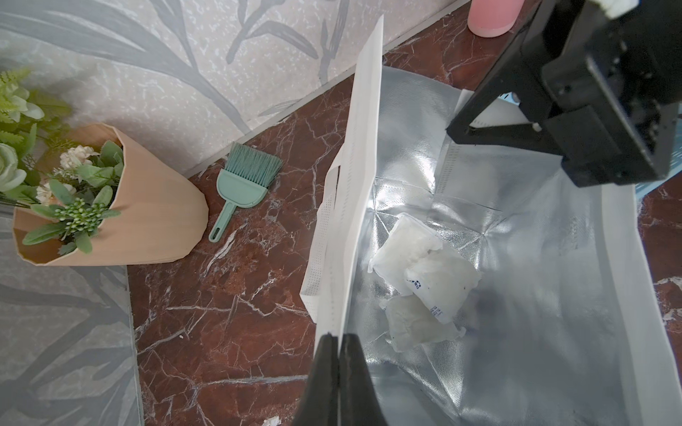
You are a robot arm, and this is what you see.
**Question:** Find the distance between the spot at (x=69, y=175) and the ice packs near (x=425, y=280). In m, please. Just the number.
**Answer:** 0.476

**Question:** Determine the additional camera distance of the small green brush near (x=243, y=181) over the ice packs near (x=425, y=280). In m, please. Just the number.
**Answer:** 0.181

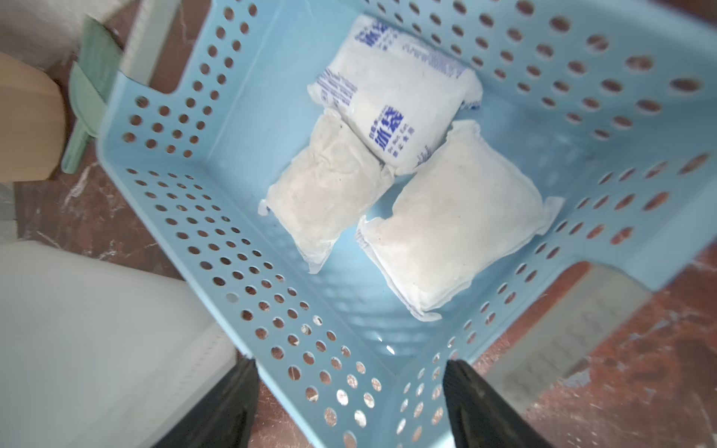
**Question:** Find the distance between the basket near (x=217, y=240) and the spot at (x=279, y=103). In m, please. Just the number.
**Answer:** 0.127

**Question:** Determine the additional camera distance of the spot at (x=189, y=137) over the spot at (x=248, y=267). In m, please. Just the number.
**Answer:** 0.044

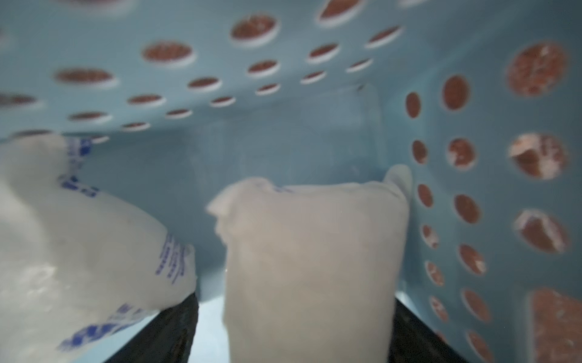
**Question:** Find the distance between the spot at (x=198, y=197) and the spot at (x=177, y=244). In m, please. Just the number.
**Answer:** 0.021

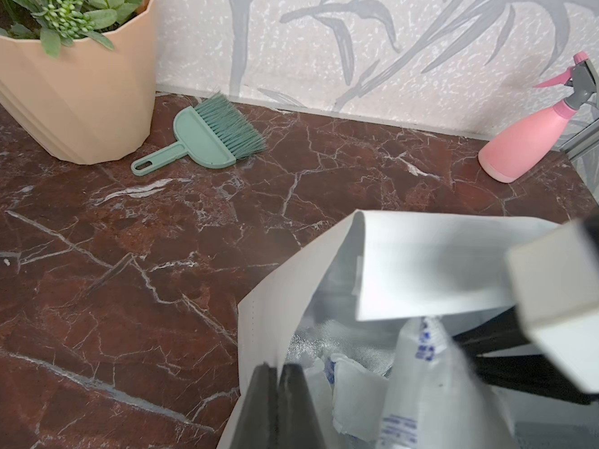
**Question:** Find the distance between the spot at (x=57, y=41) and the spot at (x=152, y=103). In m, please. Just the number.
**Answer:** 0.178

